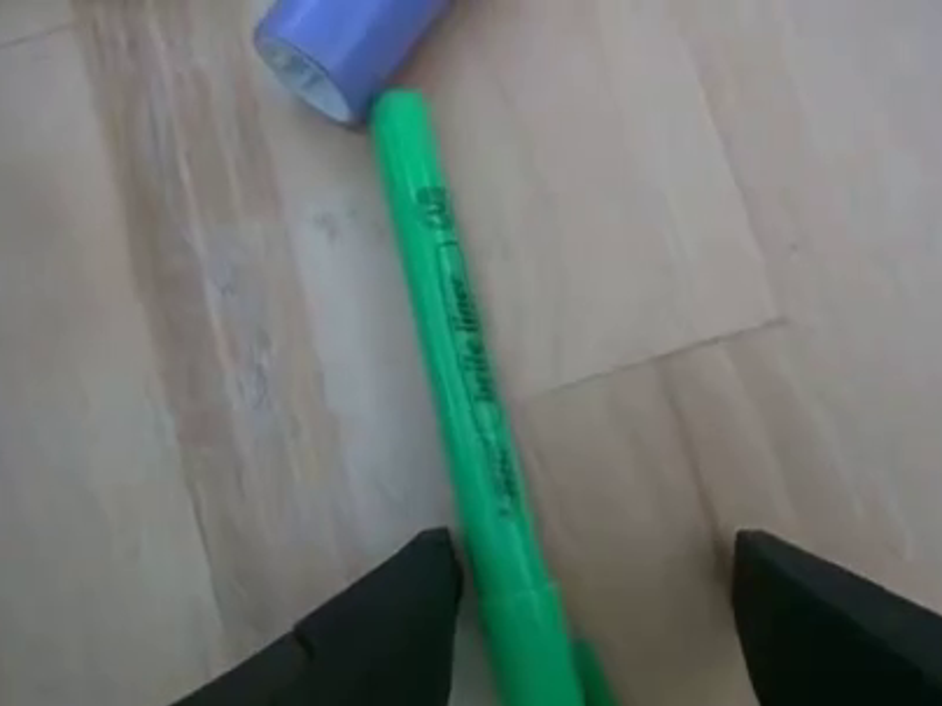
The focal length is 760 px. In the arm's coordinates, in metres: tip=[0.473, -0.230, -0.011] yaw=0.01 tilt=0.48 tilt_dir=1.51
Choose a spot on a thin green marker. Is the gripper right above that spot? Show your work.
Thin green marker: pixel (462, 443)
Where the gripper would land: (586, 559)
Gap right in the picture ≈ -0.018 m
Gap up in the picture ≈ 0.014 m
Picture right, in the arm's axes = (cos(yaw), sin(yaw)) = (cos(0.01), sin(0.01)) = (1.000, 0.010)
Picture up, in the arm's axes = (-sin(yaw), cos(yaw)) = (-0.010, 1.000)
Move = gap right × picture right + gap up × picture up = -0.018 × (1.000, 0.010) + 0.014 × (-0.010, 1.000) = (-0.018, 0.014) m
Target = tip + move = (0.473, -0.230) + (-0.018, 0.014) = (0.455, -0.216) m
Length of the move = √((-0.018)² + 0.014²) = 0.023 m
Lined up (within 0.02 m)? 0.023 ≥ 0.02, so no
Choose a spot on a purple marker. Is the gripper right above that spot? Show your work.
Purple marker: pixel (348, 43)
Where the gripper would land: (586, 559)
Gap right in the picture ≈ -0.031 m
Gap up in the picture ≈ 0.062 m
Picture right, in the arm's axes = (cos(yaw), sin(yaw)) = (cos(0.01), sin(0.01)) = (1.000, 0.010)
Picture up, in the arm's axes = (-sin(yaw), cos(yaw)) = (-0.010, 1.000)
Move = gap right × picture right + gap up × picture up = -0.031 × (1.000, 0.010) + 0.062 × (-0.010, 1.000) = (-0.032, 0.062) m
Target = tip + move = (0.473, -0.230) + (-0.032, 0.062) = (0.441, -0.168) m
Length of the move = √((-0.032)² + 0.062²) = 0.070 m
Lined up (within 0.02 m)? 0.070 ≥ 0.02, so no
